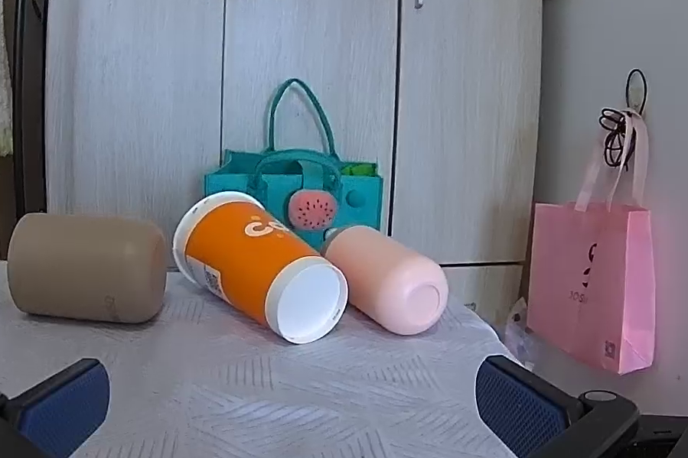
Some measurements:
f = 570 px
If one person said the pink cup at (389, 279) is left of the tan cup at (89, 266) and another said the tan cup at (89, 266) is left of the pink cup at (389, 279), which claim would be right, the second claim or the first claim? the second claim
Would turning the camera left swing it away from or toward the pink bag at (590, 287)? away from
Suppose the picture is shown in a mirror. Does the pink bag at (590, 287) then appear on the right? no
